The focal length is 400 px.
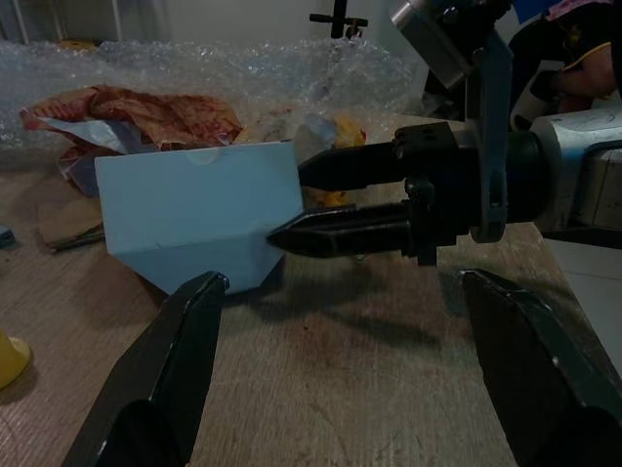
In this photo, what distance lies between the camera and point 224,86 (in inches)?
10.96

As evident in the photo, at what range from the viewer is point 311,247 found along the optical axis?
0.202 meters

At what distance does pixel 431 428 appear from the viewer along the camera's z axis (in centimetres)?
17.0

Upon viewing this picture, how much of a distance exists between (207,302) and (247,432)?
97 millimetres

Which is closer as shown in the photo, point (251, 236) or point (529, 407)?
point (529, 407)

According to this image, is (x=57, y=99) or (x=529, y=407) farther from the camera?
(x=57, y=99)

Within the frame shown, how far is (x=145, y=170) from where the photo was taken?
195 millimetres

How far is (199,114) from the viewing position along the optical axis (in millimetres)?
283

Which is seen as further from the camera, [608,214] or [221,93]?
[221,93]

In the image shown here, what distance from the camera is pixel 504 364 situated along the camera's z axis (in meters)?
0.084

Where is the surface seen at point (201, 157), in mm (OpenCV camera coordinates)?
(-55, -38, 201)

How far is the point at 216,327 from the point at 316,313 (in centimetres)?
12.5

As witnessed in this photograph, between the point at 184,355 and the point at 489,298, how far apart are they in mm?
69

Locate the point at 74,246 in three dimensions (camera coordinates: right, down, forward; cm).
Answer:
(-14.6, 0.8, 24.6)

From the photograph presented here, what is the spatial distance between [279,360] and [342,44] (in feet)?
0.686

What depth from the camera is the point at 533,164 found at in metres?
0.192

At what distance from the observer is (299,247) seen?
0.204 meters
